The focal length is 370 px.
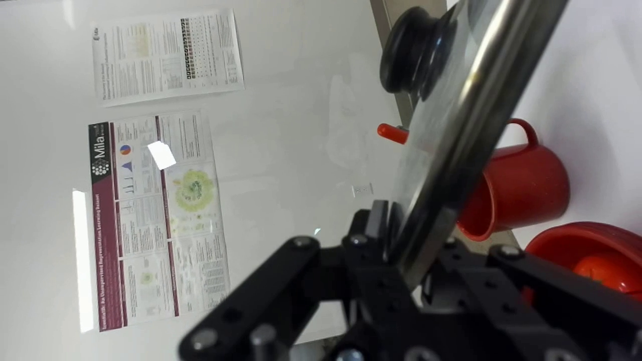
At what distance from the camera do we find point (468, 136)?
87 mm

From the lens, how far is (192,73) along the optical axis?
2499 millimetres

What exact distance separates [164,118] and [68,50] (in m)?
0.880

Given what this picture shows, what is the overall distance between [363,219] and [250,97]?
2428mm

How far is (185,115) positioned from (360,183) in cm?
122.2

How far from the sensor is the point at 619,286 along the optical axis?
0.275 meters

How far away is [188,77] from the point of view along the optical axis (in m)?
2.491

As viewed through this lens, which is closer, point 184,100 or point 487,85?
point 487,85

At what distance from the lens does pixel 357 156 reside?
232.7 cm

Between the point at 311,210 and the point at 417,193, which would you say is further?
the point at 311,210

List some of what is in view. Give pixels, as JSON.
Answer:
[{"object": "round clear glass lid", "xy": [466, 125]}]

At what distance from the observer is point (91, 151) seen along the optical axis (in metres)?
2.318

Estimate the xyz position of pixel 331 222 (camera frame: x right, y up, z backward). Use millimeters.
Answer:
(62, -256, -2219)

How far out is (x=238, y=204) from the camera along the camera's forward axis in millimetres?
2236

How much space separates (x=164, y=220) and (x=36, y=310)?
828 millimetres

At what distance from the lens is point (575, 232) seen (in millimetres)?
281

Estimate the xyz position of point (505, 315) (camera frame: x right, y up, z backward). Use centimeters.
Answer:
(4.3, -3.2, -8.6)
